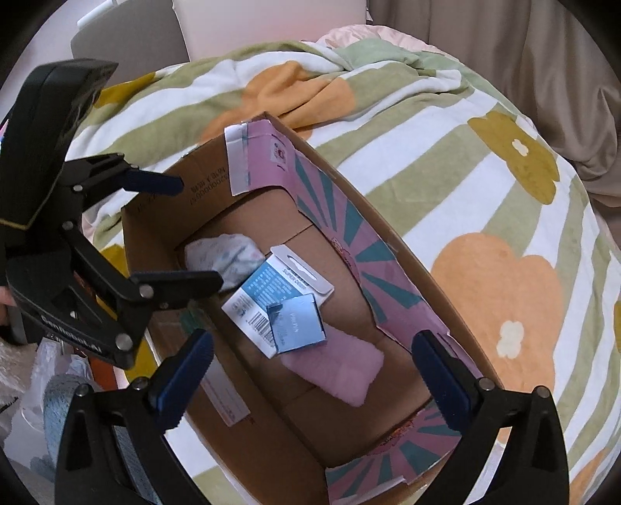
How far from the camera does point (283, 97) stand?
302mm

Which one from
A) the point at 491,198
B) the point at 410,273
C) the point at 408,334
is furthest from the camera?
the point at 491,198

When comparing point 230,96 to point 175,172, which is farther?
point 230,96

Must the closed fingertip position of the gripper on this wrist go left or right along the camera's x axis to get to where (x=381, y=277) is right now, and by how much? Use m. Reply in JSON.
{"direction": "right", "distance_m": 0.052}

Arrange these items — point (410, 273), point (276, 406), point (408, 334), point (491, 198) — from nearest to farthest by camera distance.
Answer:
1. point (410, 273)
2. point (408, 334)
3. point (276, 406)
4. point (491, 198)

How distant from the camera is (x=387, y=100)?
1.100ft

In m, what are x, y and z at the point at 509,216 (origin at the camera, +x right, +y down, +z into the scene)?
(0.289, -0.070, 0.252)

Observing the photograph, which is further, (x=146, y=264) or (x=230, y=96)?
(x=230, y=96)

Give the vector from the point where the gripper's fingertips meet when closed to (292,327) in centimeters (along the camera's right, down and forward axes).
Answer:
(-1.4, 0.7, 3.7)

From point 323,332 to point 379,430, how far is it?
0.398ft

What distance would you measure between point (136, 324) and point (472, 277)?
30.0 centimetres

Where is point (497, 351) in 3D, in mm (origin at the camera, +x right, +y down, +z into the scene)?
(208, 95, 192)

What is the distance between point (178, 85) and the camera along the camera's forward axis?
27.0 cm

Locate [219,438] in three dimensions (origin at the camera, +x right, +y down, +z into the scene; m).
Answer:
(-0.056, 0.107, 0.111)

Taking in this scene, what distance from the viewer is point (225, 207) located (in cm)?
25.8

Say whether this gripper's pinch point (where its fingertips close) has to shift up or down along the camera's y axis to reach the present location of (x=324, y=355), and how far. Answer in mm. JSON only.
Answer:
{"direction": "down", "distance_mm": 35}

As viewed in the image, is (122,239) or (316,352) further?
(122,239)

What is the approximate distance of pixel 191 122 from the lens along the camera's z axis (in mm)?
278

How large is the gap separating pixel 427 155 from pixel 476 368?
29.9 cm

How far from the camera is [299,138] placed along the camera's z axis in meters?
0.178

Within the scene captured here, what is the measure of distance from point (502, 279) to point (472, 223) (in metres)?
0.083

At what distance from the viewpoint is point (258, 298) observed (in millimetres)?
209

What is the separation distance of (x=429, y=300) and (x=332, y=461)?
17.6cm

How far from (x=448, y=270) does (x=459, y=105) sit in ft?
1.446

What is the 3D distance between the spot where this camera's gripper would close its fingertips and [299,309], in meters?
0.042

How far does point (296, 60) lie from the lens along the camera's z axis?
0.294m

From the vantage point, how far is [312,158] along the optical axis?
6.93 inches
